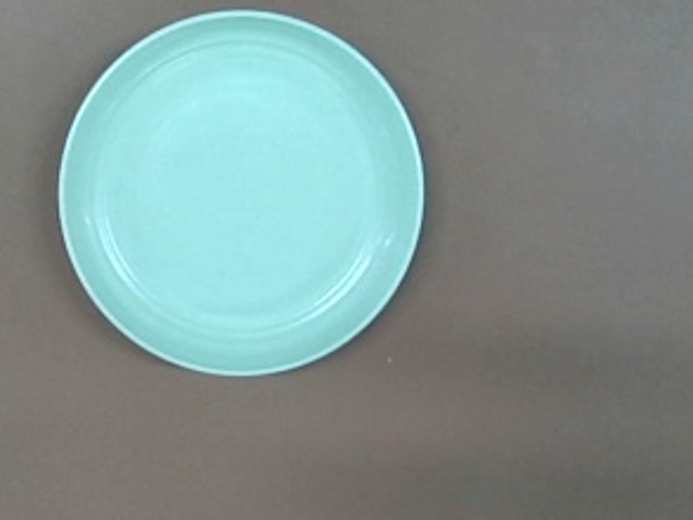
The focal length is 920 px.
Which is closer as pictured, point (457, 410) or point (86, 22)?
point (86, 22)

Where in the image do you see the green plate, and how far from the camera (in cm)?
(242, 190), 51.8 cm

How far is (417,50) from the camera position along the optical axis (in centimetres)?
52.5

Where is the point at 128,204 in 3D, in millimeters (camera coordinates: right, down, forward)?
(-123, -31, 509)

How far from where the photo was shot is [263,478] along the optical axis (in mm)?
553

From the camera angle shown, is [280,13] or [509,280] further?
[509,280]

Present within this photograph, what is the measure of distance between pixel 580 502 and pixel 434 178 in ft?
0.730

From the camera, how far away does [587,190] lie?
54.9cm

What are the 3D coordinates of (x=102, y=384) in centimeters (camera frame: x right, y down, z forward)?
(-14.6, 7.4, 53.2)

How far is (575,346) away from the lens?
0.563m

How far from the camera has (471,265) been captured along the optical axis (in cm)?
54.8

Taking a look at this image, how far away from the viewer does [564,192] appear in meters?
0.548

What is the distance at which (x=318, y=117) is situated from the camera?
0.515 metres

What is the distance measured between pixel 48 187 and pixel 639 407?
1.231ft

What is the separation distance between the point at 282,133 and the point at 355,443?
0.626 feet

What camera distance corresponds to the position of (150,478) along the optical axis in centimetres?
54.4

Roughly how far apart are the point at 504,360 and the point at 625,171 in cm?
12.7

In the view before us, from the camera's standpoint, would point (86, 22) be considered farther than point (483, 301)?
No
